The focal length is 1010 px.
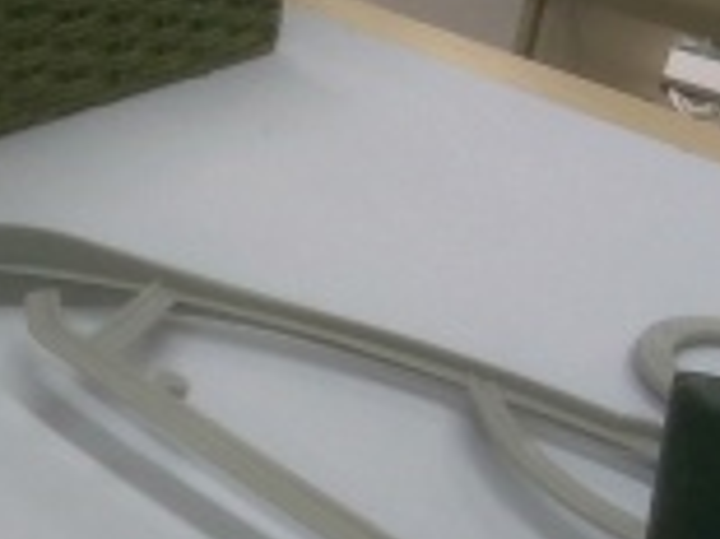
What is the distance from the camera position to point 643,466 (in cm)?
29.8

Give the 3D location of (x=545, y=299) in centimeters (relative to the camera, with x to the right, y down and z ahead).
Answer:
(6.3, 1.1, 37.0)

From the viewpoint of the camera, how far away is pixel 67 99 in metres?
0.442

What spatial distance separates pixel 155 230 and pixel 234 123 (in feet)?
0.336

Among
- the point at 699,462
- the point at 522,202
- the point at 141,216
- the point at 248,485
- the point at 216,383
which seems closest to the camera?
the point at 699,462

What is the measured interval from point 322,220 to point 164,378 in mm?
119

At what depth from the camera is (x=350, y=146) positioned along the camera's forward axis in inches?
17.94

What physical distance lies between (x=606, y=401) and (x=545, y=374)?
0.020m

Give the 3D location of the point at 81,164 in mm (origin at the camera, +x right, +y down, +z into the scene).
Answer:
(-116, -44, 411)

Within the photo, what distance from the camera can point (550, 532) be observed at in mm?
271

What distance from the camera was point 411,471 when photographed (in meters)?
0.283

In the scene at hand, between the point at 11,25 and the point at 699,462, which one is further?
the point at 11,25

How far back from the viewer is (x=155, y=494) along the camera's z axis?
26.0cm

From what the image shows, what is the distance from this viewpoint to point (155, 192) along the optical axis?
399 mm

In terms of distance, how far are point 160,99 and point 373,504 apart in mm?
268

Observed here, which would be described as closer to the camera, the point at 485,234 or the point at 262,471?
the point at 262,471

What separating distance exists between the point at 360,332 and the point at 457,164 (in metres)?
0.155

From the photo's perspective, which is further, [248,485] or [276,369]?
[276,369]

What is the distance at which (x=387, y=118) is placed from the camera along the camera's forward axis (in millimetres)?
486

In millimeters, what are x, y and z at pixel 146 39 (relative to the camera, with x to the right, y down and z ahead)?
(-100, -106, 466)

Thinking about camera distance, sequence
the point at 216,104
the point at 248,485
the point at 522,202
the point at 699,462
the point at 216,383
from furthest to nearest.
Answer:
the point at 216,104 > the point at 522,202 > the point at 216,383 > the point at 248,485 > the point at 699,462

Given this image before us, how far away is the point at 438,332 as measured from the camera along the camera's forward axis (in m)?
0.342

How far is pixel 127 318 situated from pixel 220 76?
23.3 centimetres
